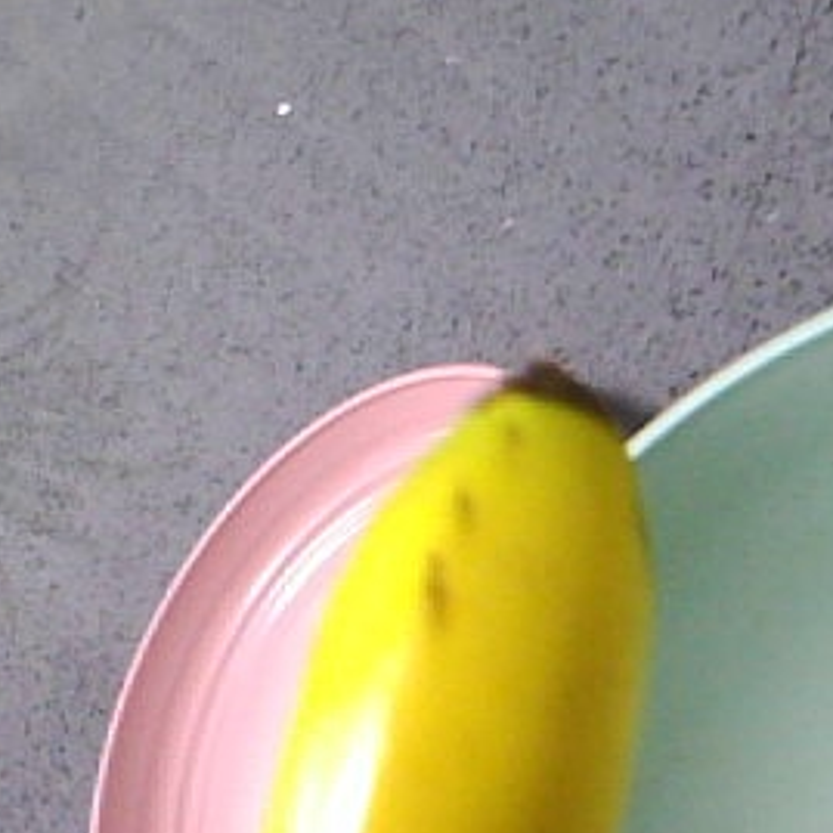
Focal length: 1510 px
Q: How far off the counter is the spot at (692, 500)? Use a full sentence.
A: Relative to the counter, the height of the spot at (692, 500) is 9.2 cm.
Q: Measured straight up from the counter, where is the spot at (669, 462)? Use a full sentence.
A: Relative to the counter, the height of the spot at (669, 462) is 9.7 cm.
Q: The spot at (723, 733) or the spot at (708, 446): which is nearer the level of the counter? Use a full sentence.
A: The one that's lower is the spot at (723, 733).
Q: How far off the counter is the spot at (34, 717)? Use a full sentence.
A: Measured up from the counter, the spot at (34, 717) is at 0.0 cm.
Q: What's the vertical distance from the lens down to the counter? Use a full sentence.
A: The lens's height over the counter is 26.0 cm.
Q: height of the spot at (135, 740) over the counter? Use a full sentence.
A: The spot at (135, 740) is 1.9 cm above the counter.
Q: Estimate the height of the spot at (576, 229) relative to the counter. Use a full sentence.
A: Measured up from the counter, the spot at (576, 229) is at 0.0 cm.
